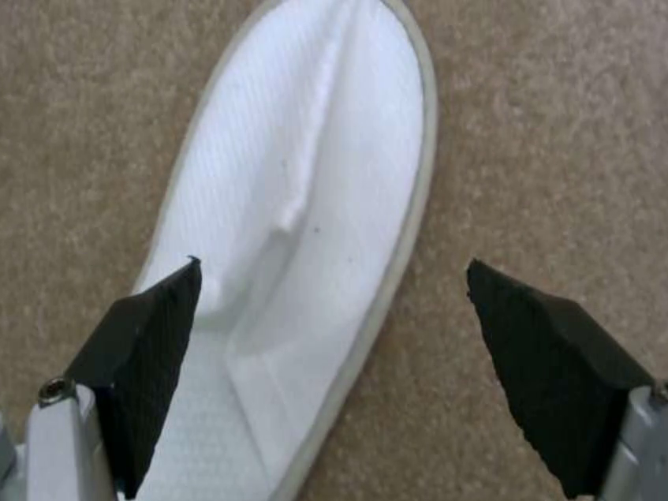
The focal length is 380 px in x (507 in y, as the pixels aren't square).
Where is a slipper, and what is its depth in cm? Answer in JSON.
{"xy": [325, 186], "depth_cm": 15.7}
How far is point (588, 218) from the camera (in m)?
0.159
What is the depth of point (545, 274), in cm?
15.7
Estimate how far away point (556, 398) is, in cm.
9.0
